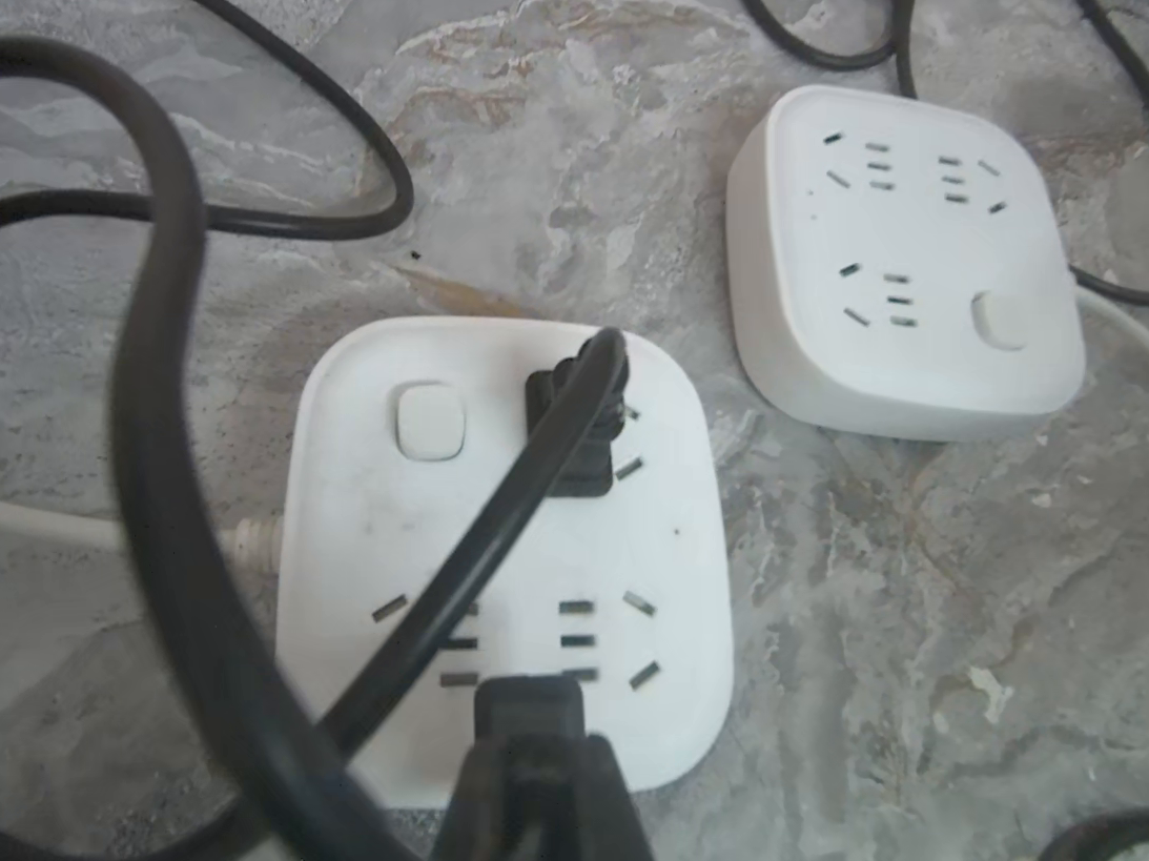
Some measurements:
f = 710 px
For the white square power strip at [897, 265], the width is 10.0 centimeters.
